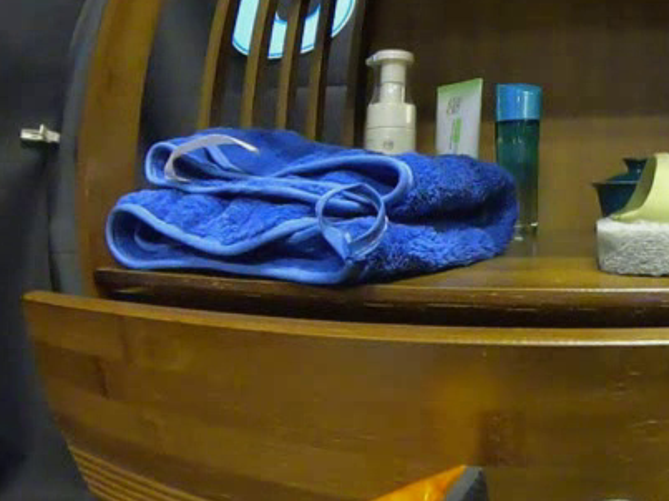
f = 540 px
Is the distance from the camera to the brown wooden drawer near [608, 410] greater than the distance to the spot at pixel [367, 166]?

nope

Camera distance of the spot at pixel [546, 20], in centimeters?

49.0 cm

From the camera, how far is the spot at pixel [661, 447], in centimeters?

12.0 cm

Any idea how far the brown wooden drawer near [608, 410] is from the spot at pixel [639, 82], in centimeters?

46.0 cm

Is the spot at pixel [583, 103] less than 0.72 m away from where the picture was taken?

yep

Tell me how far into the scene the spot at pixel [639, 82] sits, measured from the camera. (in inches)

17.7 in

